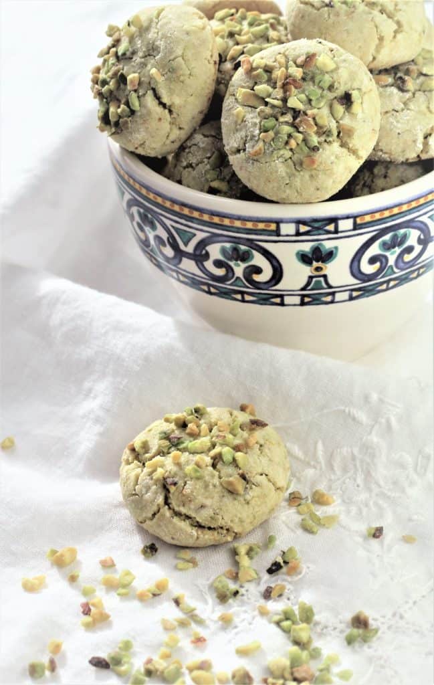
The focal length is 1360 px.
How far is it from the spot at pixel (418, 29) over to the pistachio cookie @ (204, 475)?
A: 31 cm
B: 15 cm
C: 68 cm
B
Looking at this photo, what's the depth of the pistachio cookie @ (204, 475)?
A: 5 cm
B: 10 cm
C: 20 cm
D: 39 cm
D
Quick one: depth of the spot at pixel (142, 47)?
A: 86 cm
B: 41 cm
C: 380 cm
D: 181 cm
B
From the spot at pixel (142, 47), how far is the spot at pixel (47, 333)?
A: 10 cm
B: 29 cm
C: 17 cm
D: 6 cm
A
Compute the depth of the spot at pixel (47, 333) in camera coordinates.
A: 46 cm
B: 73 cm
C: 29 cm
A
